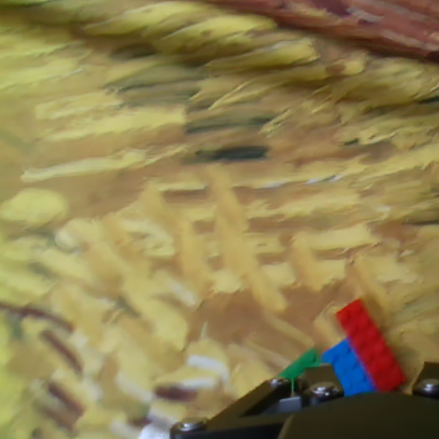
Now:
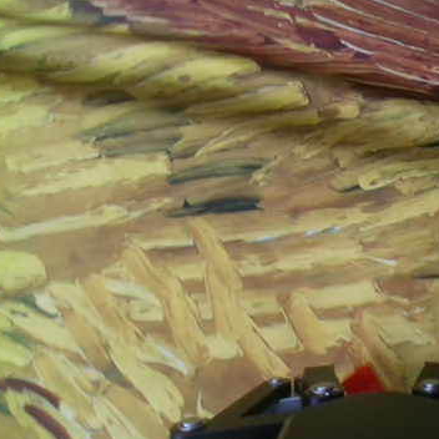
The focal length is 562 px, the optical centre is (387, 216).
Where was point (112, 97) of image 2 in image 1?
[139, 51]
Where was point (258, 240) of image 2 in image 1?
[265, 186]
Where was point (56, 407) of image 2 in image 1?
[71, 334]
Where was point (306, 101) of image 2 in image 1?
[315, 56]
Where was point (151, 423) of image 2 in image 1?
[157, 350]
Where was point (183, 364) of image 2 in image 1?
[191, 296]
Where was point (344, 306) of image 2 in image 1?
[341, 248]
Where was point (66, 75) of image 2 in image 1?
[98, 27]
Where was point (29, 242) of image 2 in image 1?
[52, 182]
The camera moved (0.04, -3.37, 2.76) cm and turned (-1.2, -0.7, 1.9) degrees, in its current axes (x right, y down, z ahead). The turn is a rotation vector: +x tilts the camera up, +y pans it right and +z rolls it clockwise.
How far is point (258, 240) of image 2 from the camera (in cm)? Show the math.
Match in image 1: (265, 186)
Lens distortion: small
Without the rotation = (265, 186) rotated by (1.2, 0.7, -1.9) degrees = (271, 178)
Parallax in y = 178 - 240 = -62 px
Pixels from centre = 178 - 216 = -38 px
Depth = (focal length · move down - pixels from centre · move ahead) / parallax = (562 · (-3.37) - (-38) · 2.76) / (-62) = (-1893.94 - (-104.88)) / (-62) = -1789.06 / (-62) = 28.9 cm
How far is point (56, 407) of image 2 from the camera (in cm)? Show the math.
Match in image 1: (71, 334)
Lens distortion: small
Without the rotation = (71, 334) rotated by (1.2, 0.7, -1.9) degrees = (85, 331)
Parallax in y = 331 - 407 = -76 px
Pixels from centre = 331 - 216 = 115 px
Depth = (focal length · move down - pixels from centre · move ahead) / parallax = (562 · (-3.37) - 115 · 2.76) / (-76) = (-1893.94 - 317.4) / (-76) = -2211.34 / (-76) = 29.1 cm
